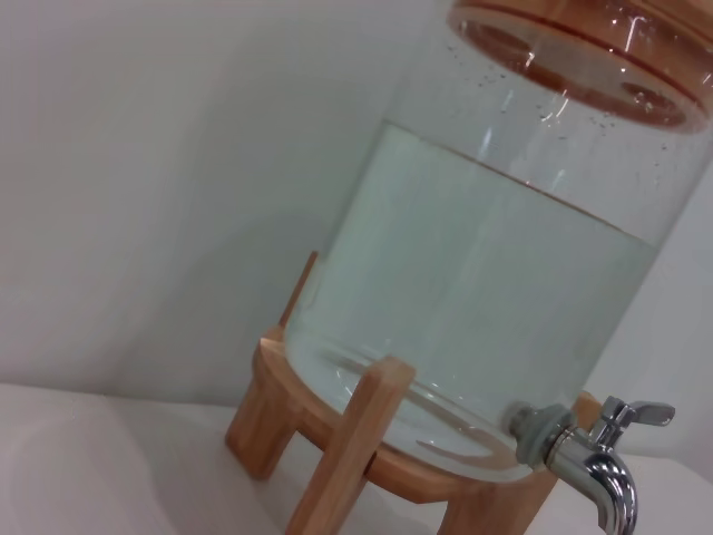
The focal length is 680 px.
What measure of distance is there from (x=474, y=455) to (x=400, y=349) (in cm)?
5.6

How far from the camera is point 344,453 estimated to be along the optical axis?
251mm

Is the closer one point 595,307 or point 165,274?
point 595,307

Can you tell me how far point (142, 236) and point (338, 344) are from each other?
152 millimetres

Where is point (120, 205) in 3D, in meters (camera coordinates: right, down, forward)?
(-0.127, -0.036, 0.379)

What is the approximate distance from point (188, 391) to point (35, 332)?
0.355 ft

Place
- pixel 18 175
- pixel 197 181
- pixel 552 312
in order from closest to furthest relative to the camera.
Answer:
pixel 552 312, pixel 18 175, pixel 197 181

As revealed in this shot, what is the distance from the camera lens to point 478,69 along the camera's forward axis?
0.27m

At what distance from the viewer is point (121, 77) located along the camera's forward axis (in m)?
0.35

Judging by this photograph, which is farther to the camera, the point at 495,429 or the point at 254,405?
the point at 254,405

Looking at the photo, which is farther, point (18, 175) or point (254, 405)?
point (254, 405)

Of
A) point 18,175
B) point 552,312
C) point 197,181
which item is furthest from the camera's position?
point 197,181

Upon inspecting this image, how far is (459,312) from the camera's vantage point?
0.28 metres

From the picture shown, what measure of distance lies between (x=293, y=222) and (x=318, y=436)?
0.627 ft

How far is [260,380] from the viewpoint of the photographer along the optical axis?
30.7 centimetres

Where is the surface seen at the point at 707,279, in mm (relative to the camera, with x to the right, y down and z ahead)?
(376, 9, 719)

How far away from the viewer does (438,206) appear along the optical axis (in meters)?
0.27

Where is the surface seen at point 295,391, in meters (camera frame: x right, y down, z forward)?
(-0.023, 0.052, 0.289)

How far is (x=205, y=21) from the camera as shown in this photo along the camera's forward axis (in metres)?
0.36

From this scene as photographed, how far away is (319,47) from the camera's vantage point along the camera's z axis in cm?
38.9

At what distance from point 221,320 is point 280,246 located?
0.06m

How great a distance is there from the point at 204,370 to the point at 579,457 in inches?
10.19

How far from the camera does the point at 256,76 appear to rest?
1.249ft
